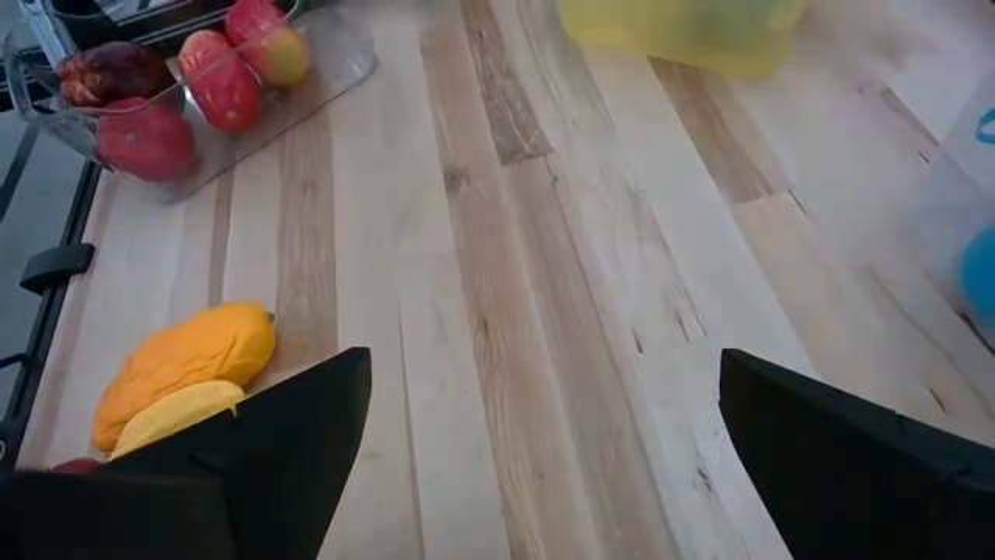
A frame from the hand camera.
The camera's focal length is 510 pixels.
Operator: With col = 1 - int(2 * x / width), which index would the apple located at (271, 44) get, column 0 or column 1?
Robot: column 1
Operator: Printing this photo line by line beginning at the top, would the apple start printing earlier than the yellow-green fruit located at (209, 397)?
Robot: yes
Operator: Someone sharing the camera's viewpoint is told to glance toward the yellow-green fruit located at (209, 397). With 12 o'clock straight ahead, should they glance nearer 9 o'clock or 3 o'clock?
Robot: 9 o'clock
